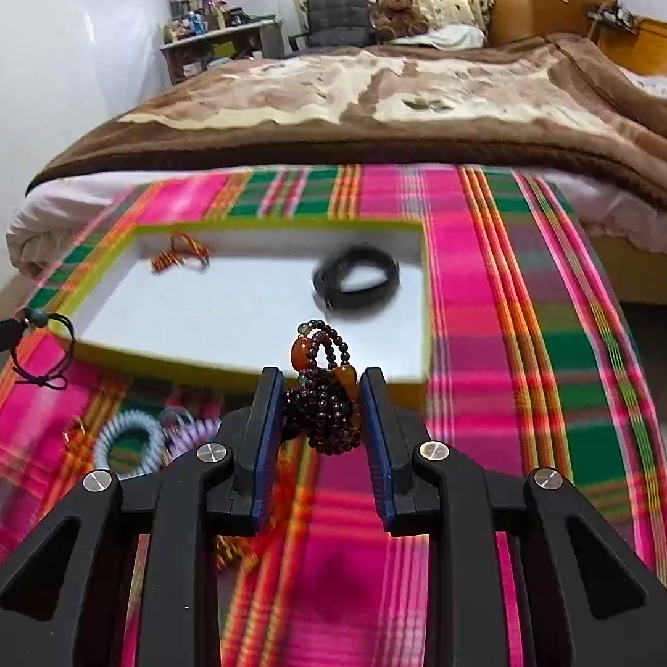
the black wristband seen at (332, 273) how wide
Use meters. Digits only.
0.064

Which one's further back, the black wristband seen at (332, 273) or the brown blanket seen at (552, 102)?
brown blanket

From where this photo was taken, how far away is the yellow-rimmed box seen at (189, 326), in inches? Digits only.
10.9

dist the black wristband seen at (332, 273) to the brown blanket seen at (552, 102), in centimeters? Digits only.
100.8

